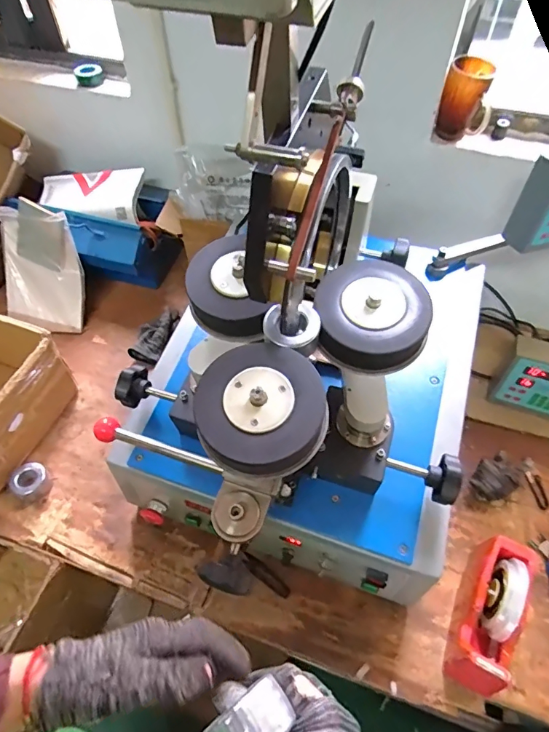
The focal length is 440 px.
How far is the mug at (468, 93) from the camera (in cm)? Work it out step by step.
Edges: (472, 56), (453, 142)
True span: about 16.5 cm
Span in the image = sqrt((472 - 453)^2 + (142 - 56)^2) = 88 px
Distance from the camera = focal length * true span / span in the image = 440 * 16.5 / 88 = 82.5 cm
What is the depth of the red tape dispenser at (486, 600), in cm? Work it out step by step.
Edges: (510, 538), (470, 689)
True span: about 22.9 cm
Span in the image = sqrt((510 - 470)^2 + (689 - 538)^2) = 156 px
Distance from the camera = focal length * true span / span in the image = 440 * 22.9 / 156 = 64.6 cm
